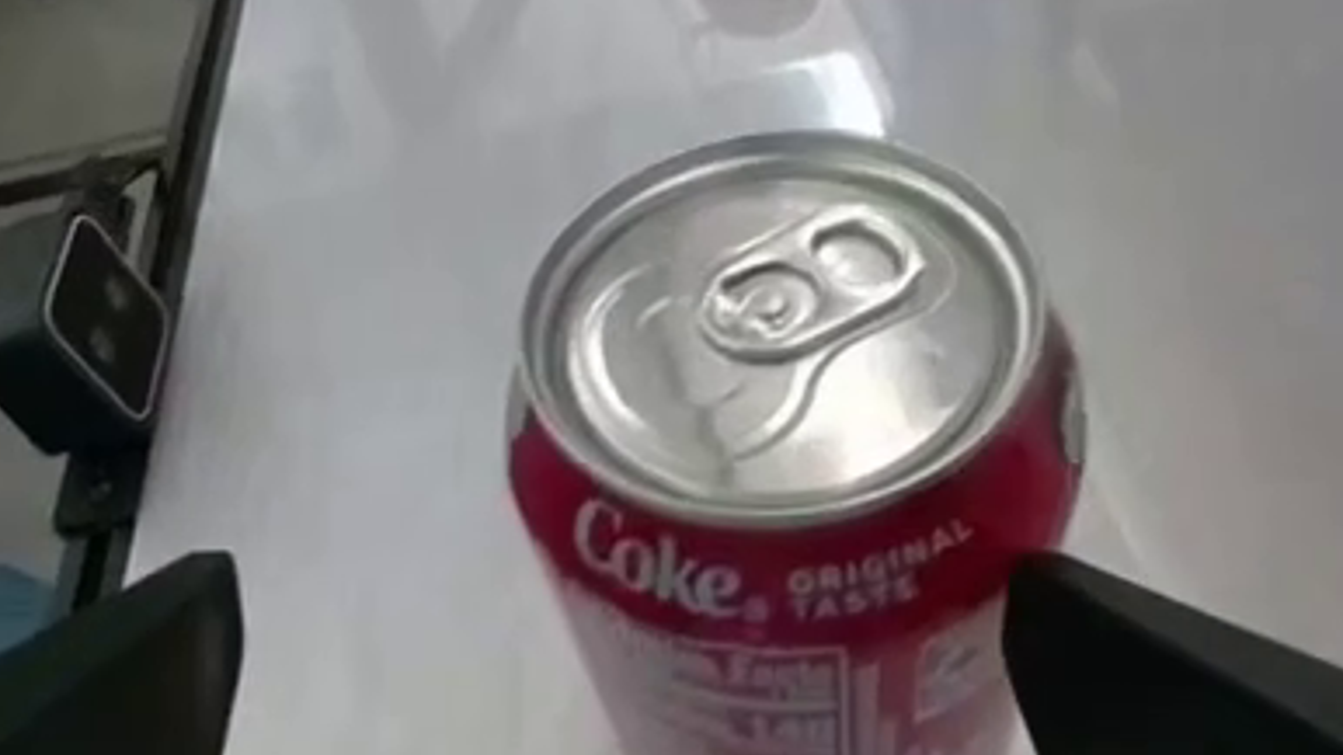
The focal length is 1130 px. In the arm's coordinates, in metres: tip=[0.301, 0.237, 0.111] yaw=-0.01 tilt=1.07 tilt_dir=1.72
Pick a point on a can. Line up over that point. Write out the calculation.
Can: pixel (795, 561)
Spot straight below the gripper: (683, 706)
Error right in the picture ≈ 0.015 m
Error up in the picture ≈ 0.004 m
Picture right, in the arm's axes = (cos(yaw), sin(yaw)) = (cos(-0.01), sin(-0.01)) = (1.000, -0.010)
Picture up, in the arm's axes = (-sin(yaw), cos(yaw)) = (0.010, 1.000)
Move = error right × picture right + error up × picture up = 0.015 × (1.000, -0.010) + 0.004 × (0.010, 1.000) = (0.015, 0.004) m
New position = tip + move = (0.301, 0.237) + (0.015, 0.004) = (0.316, 0.241) m
Distance to move = √(0.015² + 0.004²) = 0.016 m
Already lined up (within 0.02 m)? 0.016 < 0.02, so yes
